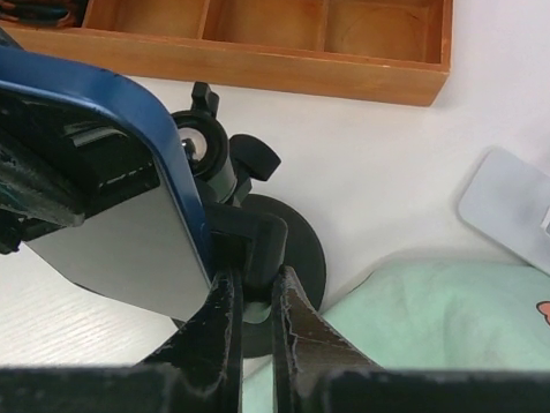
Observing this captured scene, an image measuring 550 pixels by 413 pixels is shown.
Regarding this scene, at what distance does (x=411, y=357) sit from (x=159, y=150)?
0.275 m

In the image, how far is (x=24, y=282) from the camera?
34.7 cm

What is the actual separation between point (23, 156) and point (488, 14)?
0.410 m

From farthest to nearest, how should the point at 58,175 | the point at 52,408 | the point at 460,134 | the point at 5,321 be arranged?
the point at 460,134, the point at 5,321, the point at 58,175, the point at 52,408

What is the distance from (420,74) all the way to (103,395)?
34.5cm

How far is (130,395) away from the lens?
3.3 centimetres

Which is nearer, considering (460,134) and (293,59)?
(293,59)

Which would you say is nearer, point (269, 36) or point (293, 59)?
point (293, 59)

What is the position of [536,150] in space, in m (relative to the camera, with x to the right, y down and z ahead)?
(0.194, -0.041, 0.372)

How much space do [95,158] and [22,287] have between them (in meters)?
0.295

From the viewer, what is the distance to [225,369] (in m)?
0.075

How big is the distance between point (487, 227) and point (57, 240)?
29.0cm

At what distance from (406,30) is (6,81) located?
1.233 ft

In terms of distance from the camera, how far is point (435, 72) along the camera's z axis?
339 millimetres

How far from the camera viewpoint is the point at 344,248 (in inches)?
13.81

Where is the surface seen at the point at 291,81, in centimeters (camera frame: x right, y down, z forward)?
(1.2, -9.2, 37.1)

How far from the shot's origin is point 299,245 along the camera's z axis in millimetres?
334

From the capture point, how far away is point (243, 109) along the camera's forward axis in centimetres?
38.4

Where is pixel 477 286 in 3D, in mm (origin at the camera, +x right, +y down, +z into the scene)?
(126, 50, 310)

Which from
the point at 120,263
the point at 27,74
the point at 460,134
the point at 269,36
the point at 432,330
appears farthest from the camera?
the point at 269,36

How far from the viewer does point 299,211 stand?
35.9 cm

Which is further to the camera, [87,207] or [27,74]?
[87,207]

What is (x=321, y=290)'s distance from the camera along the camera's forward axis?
0.329 metres
